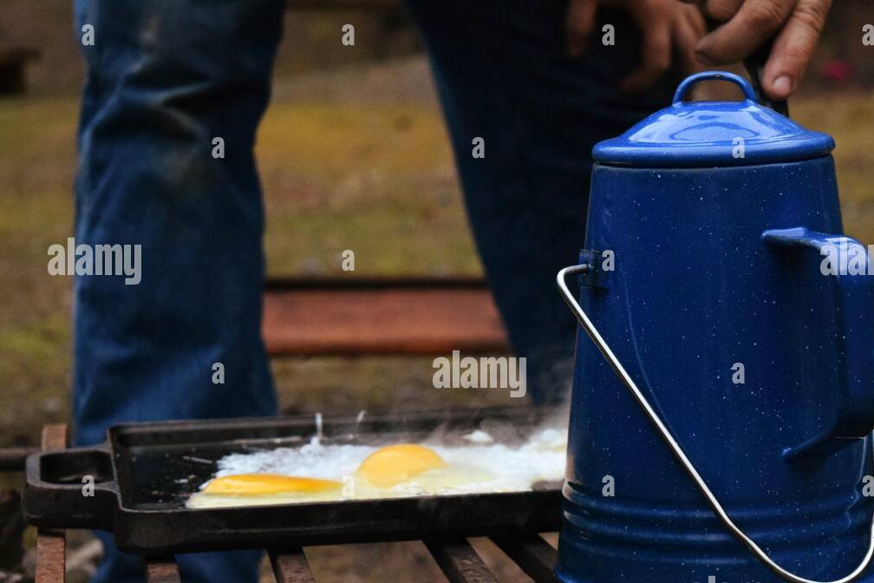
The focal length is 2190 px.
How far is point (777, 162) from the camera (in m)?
1.086
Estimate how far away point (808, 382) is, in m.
1.094
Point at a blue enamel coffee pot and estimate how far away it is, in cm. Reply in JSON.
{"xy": [720, 366], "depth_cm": 109.3}
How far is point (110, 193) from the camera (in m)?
1.468
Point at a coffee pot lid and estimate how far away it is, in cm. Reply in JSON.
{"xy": [713, 134], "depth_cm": 109.4}
